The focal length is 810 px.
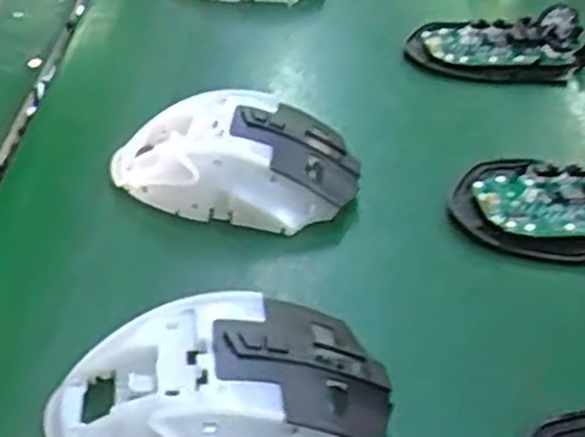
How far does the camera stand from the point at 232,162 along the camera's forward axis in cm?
36.0

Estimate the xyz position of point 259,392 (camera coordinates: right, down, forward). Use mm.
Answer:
(-11, 56, 260)

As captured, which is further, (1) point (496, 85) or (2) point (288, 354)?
(1) point (496, 85)

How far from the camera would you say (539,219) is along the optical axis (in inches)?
14.90

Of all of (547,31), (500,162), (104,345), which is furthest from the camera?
(547,31)

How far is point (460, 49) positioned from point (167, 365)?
0.311 meters

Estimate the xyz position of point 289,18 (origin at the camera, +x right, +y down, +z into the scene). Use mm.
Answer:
(-2, -134, 544)

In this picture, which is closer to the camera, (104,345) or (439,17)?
(104,345)

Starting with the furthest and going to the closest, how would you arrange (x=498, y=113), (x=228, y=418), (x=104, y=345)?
1. (x=498, y=113)
2. (x=104, y=345)
3. (x=228, y=418)

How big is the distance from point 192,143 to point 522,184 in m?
0.159

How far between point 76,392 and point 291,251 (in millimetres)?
122

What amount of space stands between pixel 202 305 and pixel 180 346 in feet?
0.058

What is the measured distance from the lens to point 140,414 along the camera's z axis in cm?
25.8

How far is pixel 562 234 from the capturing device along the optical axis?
375mm

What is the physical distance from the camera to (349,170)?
37.9cm

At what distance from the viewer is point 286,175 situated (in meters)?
0.360

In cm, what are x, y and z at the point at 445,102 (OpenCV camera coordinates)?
(8.9, -6.7, 47.4)

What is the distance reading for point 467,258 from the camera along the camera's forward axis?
1.199 ft

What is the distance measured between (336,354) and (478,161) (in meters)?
0.175

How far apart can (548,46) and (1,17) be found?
13.50 inches

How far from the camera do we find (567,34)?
0.516 m

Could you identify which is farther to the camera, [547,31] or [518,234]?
[547,31]

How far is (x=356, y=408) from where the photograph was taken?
0.908ft
